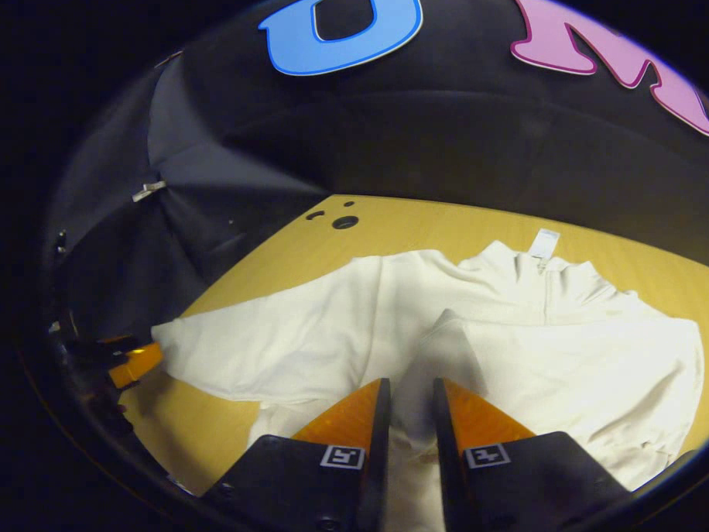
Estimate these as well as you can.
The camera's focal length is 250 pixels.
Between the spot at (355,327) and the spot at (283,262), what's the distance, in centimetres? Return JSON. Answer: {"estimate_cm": 22.1}
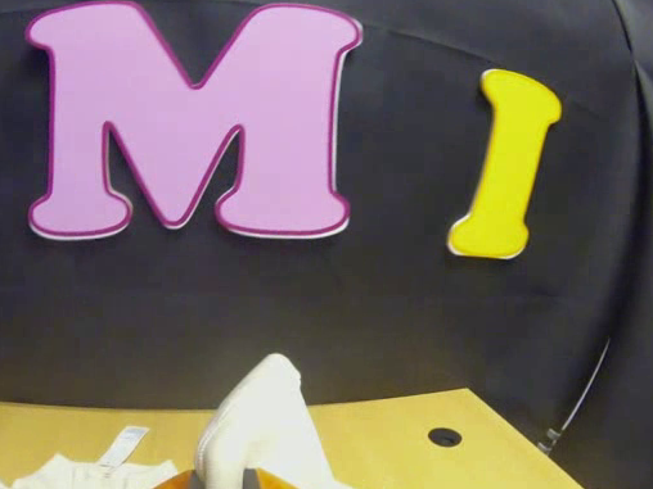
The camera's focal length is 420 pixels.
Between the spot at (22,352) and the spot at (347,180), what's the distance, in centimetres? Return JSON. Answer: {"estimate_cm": 50.1}
